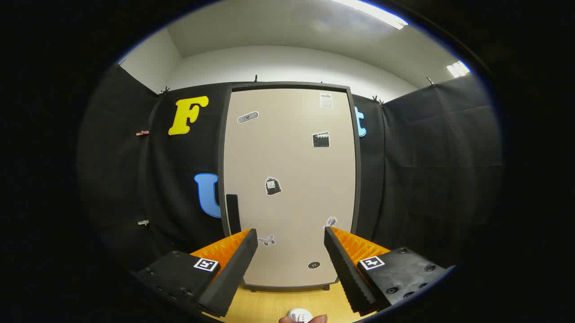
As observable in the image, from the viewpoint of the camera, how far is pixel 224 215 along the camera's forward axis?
1.233 ft

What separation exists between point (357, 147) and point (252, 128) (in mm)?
307

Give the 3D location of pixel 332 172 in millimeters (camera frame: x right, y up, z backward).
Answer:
(112, -17, -392)

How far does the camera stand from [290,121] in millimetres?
394

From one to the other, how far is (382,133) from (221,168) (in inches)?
48.34

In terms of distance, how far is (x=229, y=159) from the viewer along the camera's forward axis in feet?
1.261

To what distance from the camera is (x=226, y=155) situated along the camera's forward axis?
0.385 m

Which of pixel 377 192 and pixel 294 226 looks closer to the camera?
pixel 294 226

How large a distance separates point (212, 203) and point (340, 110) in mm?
816

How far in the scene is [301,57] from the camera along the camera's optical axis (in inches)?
38.42

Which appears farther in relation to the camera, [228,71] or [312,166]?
[228,71]

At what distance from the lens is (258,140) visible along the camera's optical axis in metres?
0.389

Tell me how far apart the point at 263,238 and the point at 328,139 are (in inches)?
14.82

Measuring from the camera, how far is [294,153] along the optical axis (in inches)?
15.40

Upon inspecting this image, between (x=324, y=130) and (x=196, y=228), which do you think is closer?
(x=324, y=130)

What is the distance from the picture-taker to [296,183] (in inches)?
15.30

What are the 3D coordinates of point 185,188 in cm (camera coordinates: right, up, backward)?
(-63.0, -14.3, -70.9)
